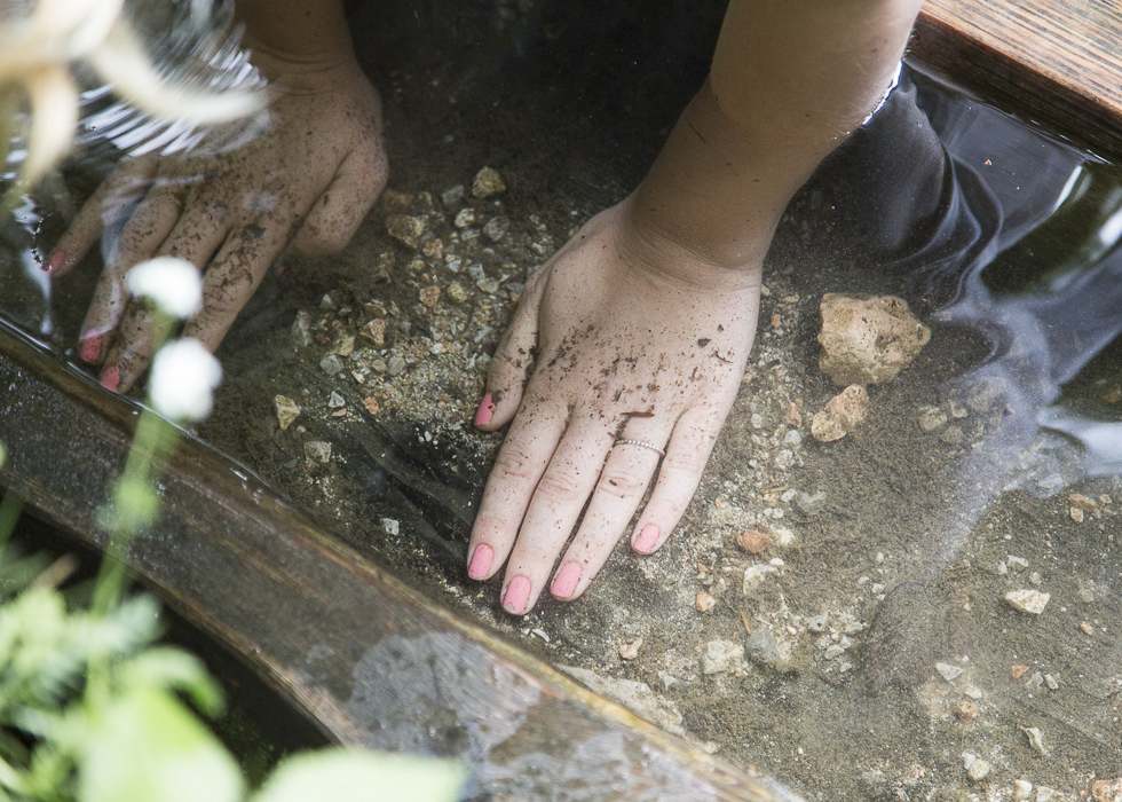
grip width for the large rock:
4.2 cm
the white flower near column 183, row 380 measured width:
2.4 cm
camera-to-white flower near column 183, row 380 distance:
32.2 cm
